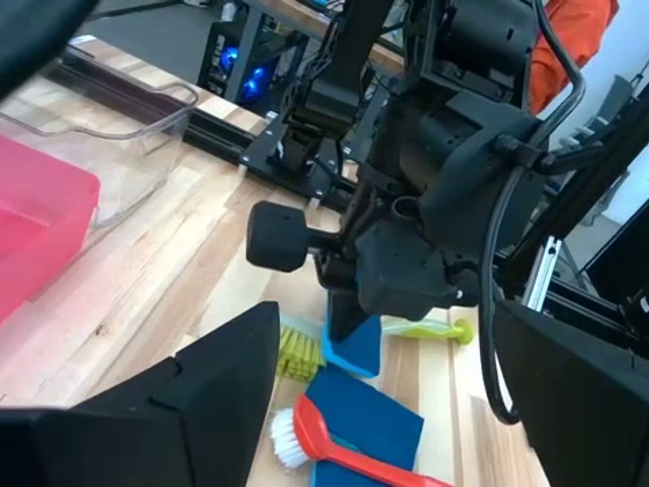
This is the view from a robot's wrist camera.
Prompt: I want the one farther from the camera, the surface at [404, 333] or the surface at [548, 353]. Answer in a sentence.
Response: My answer is the surface at [404, 333].

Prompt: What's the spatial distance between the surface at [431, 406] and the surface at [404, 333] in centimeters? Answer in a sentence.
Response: My estimate is 8.5 cm.

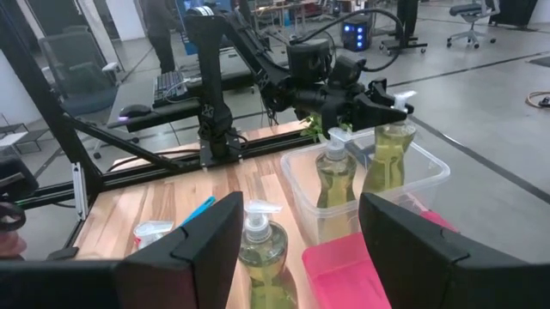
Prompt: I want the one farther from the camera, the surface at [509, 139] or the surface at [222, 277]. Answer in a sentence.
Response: My answer is the surface at [509, 139].

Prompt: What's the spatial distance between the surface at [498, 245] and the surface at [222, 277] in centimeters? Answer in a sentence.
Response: My estimate is 182.4 cm.

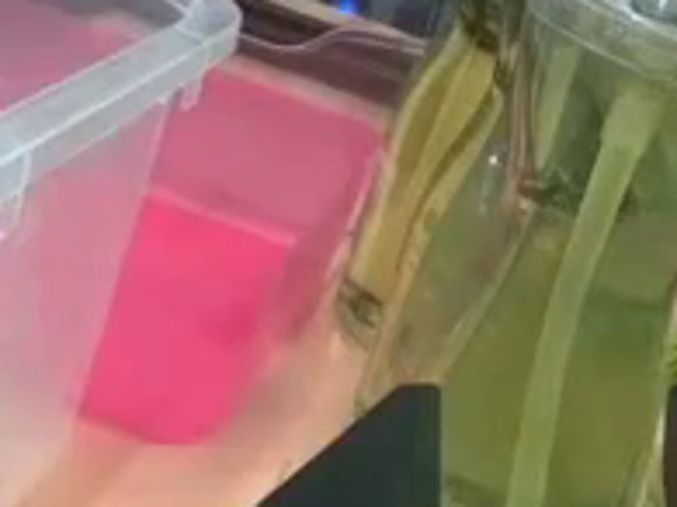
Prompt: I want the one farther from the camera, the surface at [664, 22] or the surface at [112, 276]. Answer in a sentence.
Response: My answer is the surface at [112, 276].

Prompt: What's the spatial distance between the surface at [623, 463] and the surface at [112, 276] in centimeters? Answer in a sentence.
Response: My estimate is 15.8 cm.

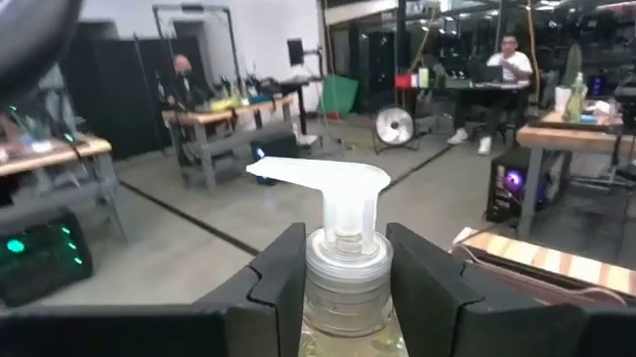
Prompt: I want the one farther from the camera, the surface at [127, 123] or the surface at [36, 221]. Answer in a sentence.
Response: My answer is the surface at [127, 123].

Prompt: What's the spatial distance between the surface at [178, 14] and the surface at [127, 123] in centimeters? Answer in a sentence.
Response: My estimate is 156.5 cm.

